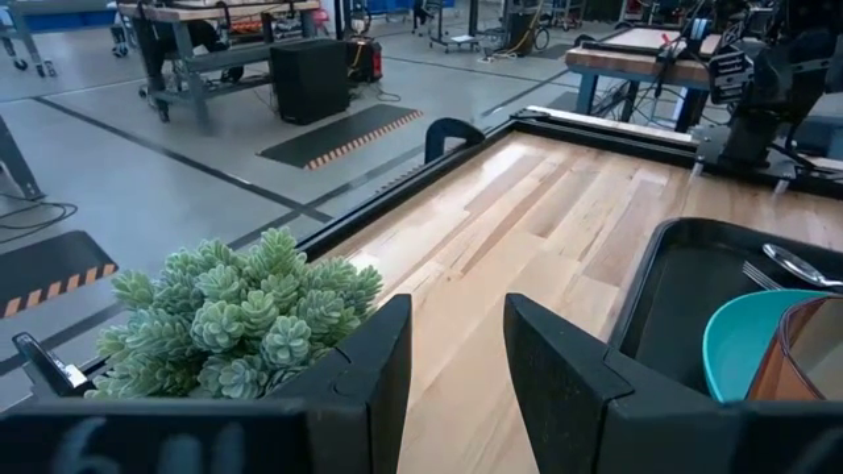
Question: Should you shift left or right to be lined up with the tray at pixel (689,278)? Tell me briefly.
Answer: My answer: right.

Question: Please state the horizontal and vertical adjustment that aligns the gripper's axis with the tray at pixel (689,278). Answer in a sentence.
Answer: The alignment correction needed for the tray at pixel (689,278) in the gripper frame is 26 centimeters right and 13 centimeters down.

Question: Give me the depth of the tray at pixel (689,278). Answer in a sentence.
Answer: The tray at pixel (689,278) sits about 43 centimeters away.

